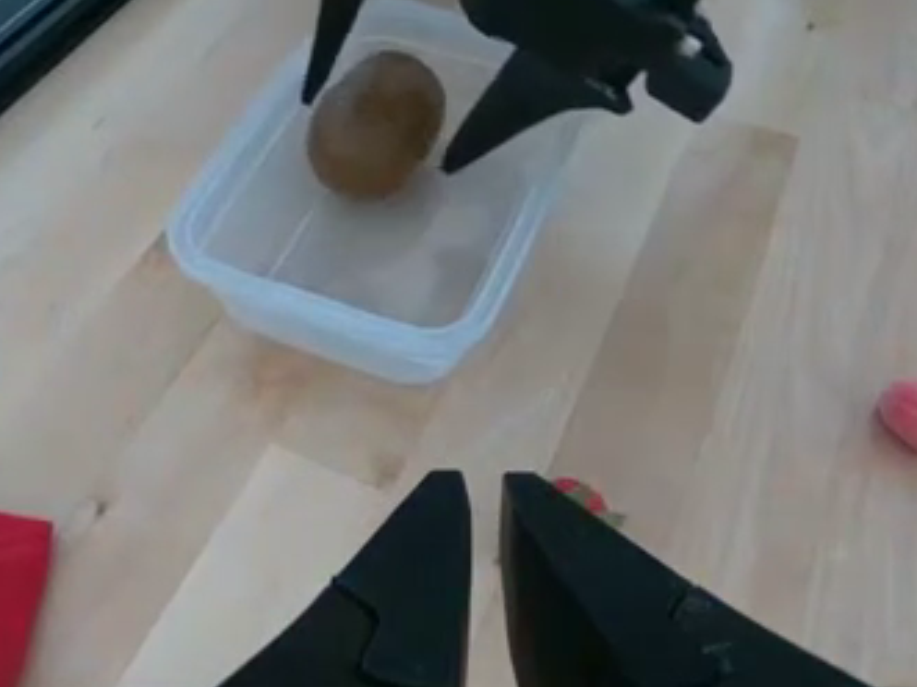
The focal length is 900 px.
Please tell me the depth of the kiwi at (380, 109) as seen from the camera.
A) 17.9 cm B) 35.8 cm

B)

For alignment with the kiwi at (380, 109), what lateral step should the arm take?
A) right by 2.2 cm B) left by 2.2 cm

B)

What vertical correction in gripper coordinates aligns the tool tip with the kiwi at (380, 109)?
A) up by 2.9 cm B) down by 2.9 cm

A)

